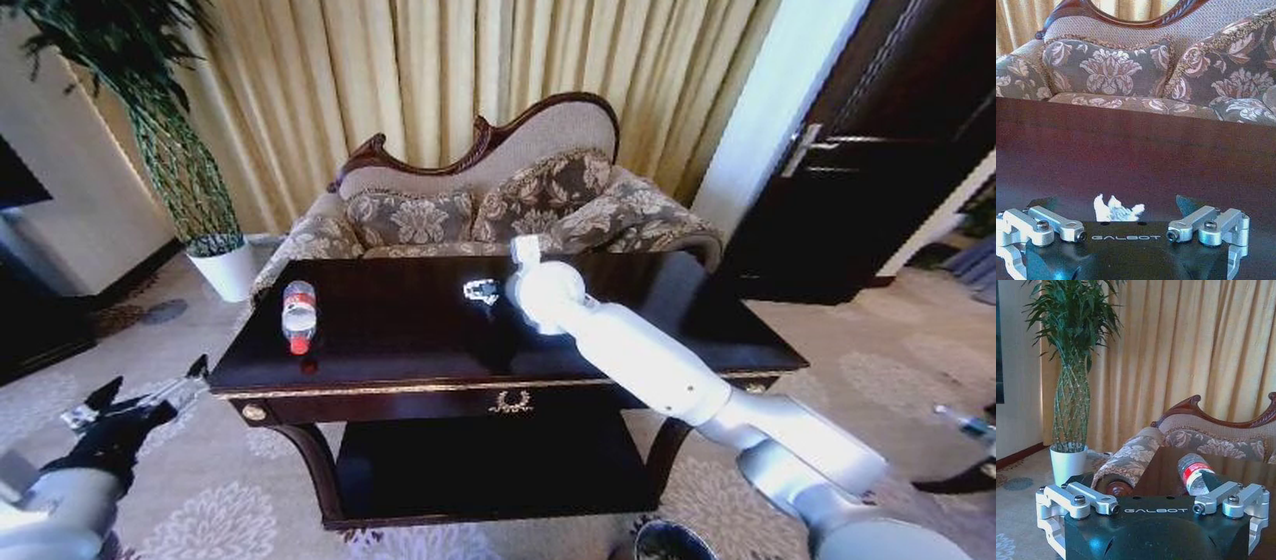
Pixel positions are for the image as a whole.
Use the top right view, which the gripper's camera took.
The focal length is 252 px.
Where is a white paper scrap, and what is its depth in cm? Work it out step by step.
Pixel: (1117, 209)
Edge pixels: (1094, 208), (1144, 208)
Size in pixels = 1144 - 1094 = 50 px
Physical size ≈ 5.1 cm
Distance = focal length * physical size / size in pixels = 252 * 5.1 / 50 = 25.7 cm
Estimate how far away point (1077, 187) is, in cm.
28.6
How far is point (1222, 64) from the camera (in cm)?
115.2
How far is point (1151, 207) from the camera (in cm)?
26.0
